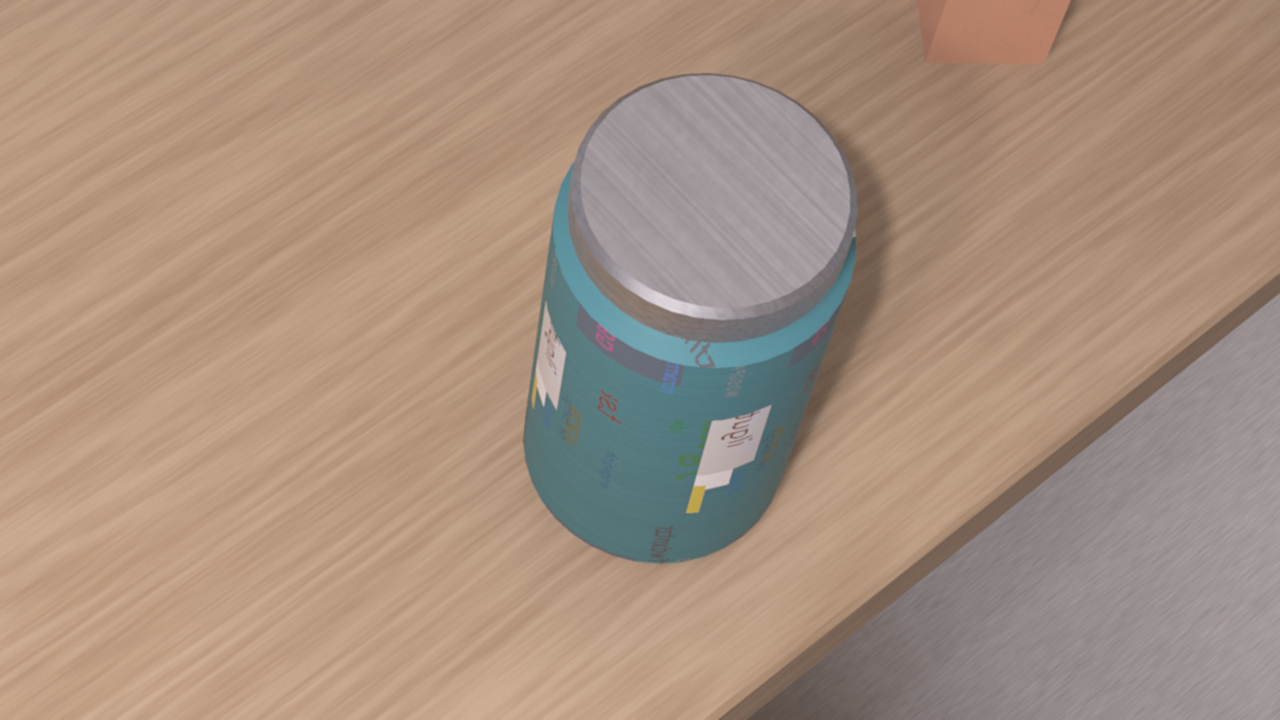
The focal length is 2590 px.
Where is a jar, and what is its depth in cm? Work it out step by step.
Position in the image: (685, 314)
Endpoints: (544, 283), (824, 353)
Span in the image = sqrt((824 - 544)^2 + (353 - 283)^2) = 289 px
Actual span: about 6.9 cm
Depth = focal length * actual span / span in the image = 2590 * 6.9 / 289 = 61.8 cm
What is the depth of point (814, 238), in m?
0.597
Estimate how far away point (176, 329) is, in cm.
72.7
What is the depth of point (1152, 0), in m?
0.816
